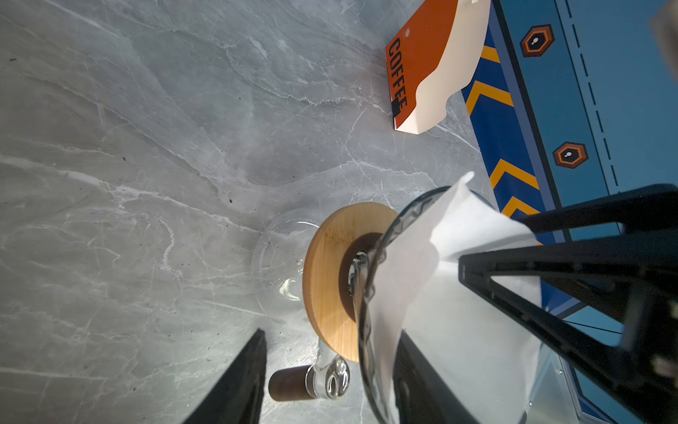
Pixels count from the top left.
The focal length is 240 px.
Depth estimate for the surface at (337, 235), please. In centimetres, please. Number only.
15.4
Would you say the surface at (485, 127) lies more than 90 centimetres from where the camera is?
No
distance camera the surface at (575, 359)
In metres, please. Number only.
0.099
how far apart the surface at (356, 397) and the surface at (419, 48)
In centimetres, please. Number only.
41.6
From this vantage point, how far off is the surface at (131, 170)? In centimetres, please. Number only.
20.3
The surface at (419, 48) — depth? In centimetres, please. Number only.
30.9
